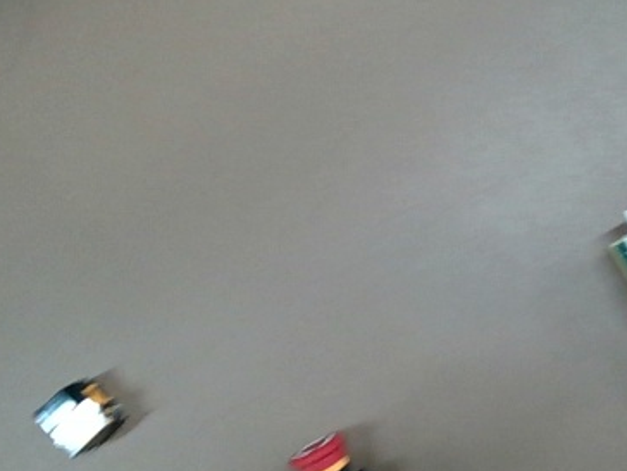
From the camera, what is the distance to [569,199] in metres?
0.422

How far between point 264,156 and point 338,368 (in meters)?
0.155

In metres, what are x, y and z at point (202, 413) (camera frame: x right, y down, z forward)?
(-0.077, 0.126, 0.475)

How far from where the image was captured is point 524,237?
427 millimetres

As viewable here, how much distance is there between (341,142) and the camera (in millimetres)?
463

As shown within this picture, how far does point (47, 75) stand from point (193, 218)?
0.154 meters

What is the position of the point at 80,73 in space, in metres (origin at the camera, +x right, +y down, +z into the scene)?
(-0.165, -0.115, 0.515)

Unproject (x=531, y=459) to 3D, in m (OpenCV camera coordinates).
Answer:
(0.143, 0.148, 0.416)

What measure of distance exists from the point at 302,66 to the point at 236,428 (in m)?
0.255

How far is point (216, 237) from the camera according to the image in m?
0.481

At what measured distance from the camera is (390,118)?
455mm

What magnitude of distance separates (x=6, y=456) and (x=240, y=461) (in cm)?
18.1

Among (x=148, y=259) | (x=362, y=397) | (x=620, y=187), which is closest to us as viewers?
(x=620, y=187)

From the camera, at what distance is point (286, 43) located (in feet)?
1.564

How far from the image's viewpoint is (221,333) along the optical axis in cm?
47.5

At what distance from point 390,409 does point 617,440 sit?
151mm

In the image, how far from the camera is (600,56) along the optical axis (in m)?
0.423

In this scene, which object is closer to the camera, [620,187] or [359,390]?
[620,187]

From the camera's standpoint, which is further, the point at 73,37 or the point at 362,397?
the point at 73,37

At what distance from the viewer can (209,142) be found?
1.597 ft

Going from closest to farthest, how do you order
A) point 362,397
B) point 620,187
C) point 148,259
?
point 620,187 < point 362,397 < point 148,259

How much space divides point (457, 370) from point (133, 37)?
327 millimetres

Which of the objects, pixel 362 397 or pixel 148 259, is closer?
pixel 362 397
